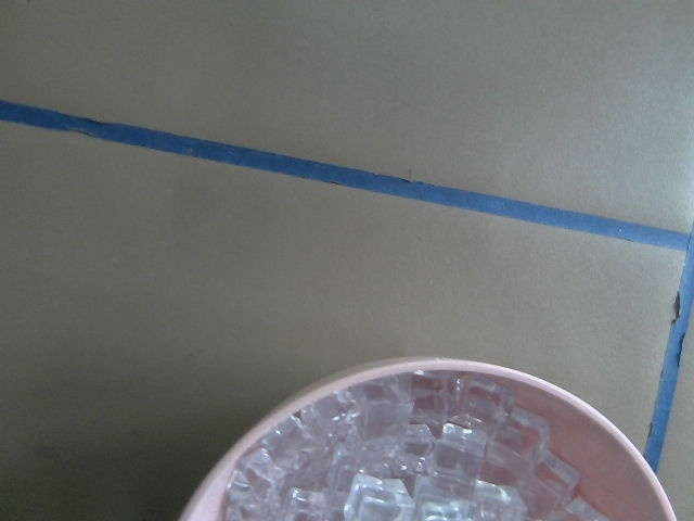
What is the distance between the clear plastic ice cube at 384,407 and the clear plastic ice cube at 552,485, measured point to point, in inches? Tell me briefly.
Straight line: 3.5 inches.
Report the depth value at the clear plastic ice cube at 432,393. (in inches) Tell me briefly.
Around 9.1 inches.
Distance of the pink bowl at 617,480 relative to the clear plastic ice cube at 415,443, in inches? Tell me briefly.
Approximately 3.3 inches.
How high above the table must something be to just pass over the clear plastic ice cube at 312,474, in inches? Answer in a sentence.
Its top is 1.9 inches up.
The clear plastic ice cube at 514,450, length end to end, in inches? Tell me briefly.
Somewhere around 1.4 inches.
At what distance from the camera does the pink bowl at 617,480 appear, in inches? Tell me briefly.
Looks like 8.2 inches.
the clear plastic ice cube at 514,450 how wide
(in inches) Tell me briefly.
1.0 inches or so.
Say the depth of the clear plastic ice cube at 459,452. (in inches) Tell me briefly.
Estimated at 9.1 inches.
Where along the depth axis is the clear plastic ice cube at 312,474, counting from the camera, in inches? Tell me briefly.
Roughly 9.1 inches.
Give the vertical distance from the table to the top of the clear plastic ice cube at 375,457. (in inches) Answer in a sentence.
Its top is 2.1 inches up.
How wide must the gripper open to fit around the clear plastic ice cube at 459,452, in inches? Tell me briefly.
Somewhere near 0.9 inches.
